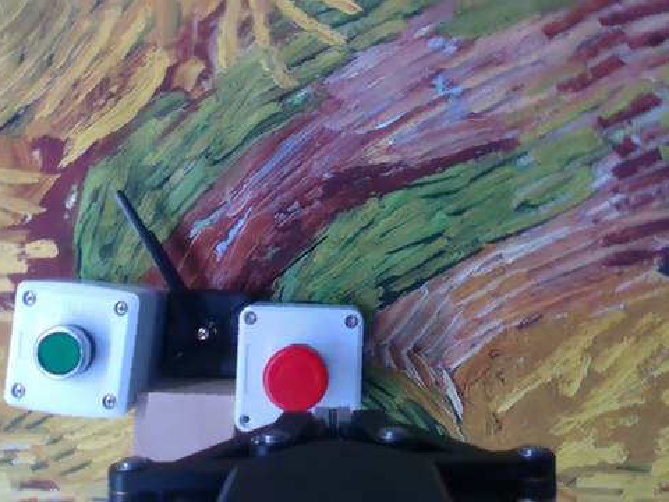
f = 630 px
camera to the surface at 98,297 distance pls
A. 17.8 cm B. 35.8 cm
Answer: B
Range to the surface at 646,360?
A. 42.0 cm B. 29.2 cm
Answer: A
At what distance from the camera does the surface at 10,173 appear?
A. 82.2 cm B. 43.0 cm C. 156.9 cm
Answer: B
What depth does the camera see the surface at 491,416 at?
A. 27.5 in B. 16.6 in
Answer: B
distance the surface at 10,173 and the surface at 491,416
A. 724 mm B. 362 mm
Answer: B
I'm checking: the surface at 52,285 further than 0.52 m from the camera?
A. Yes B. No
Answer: B
